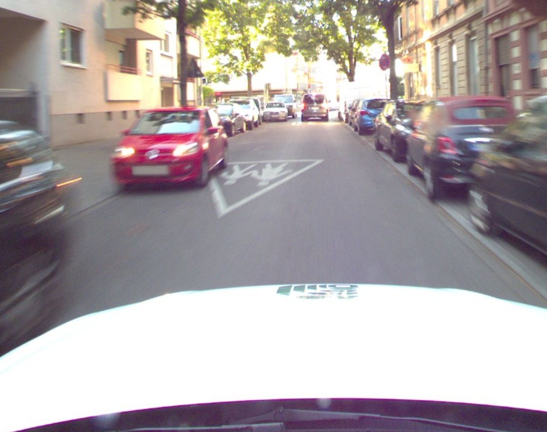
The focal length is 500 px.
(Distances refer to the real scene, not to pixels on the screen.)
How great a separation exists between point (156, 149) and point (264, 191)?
2.05 m

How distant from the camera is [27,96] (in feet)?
50.7

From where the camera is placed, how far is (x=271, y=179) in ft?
31.5

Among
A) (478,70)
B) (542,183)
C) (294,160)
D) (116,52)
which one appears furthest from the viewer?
(116,52)

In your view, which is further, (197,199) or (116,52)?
(116,52)

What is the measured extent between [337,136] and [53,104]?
34.6 ft

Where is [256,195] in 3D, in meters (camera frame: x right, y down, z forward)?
(-0.26, -0.33, 8.09)

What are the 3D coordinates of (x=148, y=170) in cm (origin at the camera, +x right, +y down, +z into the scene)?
(-210, -79, 868)

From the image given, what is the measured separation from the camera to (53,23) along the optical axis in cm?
1557

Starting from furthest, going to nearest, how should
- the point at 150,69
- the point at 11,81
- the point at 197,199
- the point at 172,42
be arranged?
1. the point at 172,42
2. the point at 150,69
3. the point at 11,81
4. the point at 197,199

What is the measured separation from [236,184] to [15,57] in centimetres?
1063

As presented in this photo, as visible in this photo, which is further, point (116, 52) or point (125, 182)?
point (116, 52)

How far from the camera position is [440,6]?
76.1 ft

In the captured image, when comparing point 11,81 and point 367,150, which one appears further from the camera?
point 11,81

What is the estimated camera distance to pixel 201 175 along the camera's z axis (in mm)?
9014

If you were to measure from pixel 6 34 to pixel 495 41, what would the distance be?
1650 cm

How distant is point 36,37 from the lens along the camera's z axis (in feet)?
50.4

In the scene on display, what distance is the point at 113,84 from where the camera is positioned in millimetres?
20199

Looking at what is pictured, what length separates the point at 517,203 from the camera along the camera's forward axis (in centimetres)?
438

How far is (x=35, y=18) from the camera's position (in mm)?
14737

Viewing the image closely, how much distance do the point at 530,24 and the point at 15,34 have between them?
15908 millimetres

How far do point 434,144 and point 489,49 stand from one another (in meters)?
12.5

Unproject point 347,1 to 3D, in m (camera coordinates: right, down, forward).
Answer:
(2.86, -8.08, 17.89)
